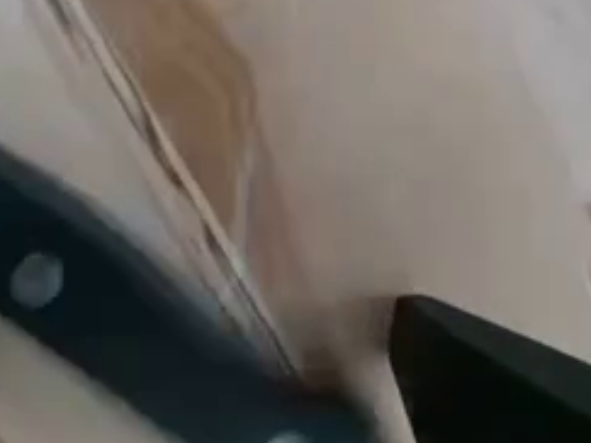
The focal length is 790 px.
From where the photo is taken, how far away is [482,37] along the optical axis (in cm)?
10.9

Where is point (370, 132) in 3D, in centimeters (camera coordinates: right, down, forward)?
(0.9, -1.2, 11.0)

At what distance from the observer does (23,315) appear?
97 mm

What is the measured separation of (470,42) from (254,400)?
55mm

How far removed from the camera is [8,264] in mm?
94

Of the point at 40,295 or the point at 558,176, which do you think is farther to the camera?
the point at 558,176

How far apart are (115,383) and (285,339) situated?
26mm

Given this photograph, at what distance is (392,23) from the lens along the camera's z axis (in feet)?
0.348

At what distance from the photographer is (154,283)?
101mm

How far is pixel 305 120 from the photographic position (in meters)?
0.107

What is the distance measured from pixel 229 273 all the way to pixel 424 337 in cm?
2.7

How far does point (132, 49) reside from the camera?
100 millimetres

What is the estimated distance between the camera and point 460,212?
0.115 m

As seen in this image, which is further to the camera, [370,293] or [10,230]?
[370,293]

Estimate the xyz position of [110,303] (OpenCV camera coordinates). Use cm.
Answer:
(-2.3, 1.0, 9.8)

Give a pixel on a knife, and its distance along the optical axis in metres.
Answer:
[30,278], 0.095 metres
